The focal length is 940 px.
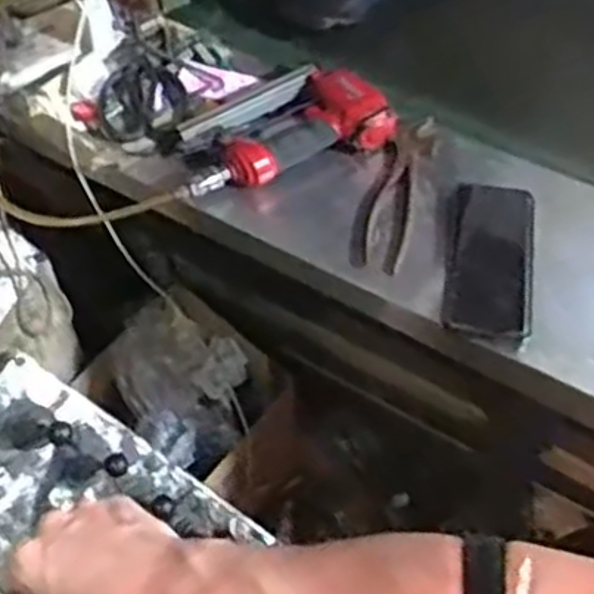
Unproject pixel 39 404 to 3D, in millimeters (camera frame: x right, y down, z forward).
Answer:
(-211, 88, 761)

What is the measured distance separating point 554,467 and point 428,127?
0.49m

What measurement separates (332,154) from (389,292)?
149mm

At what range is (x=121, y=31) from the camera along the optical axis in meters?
0.90

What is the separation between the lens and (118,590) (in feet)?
1.60

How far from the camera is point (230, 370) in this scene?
3.745ft

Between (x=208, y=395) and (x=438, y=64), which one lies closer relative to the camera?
(x=438, y=64)

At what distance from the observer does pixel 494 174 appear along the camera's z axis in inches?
32.52

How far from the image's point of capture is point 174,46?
2.979 feet

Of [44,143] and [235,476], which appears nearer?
[44,143]

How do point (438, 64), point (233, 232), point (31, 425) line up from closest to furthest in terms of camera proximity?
point (31, 425), point (233, 232), point (438, 64)

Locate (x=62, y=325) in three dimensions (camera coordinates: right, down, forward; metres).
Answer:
(-0.261, 0.031, 1.034)

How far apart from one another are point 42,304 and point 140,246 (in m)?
0.28

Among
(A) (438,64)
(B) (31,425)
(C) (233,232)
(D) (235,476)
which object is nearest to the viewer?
(B) (31,425)

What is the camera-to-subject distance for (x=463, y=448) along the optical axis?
4.034 ft

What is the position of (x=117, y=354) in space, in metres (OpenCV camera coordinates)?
(-0.211, 0.067, 1.097)

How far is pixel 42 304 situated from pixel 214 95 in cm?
29.8

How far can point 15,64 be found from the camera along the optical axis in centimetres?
89.2

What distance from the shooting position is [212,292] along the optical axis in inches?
50.26

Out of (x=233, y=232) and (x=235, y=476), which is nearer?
(x=233, y=232)

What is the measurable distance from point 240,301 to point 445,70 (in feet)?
1.44

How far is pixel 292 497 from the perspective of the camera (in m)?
1.25

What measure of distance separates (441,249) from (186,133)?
0.26 m
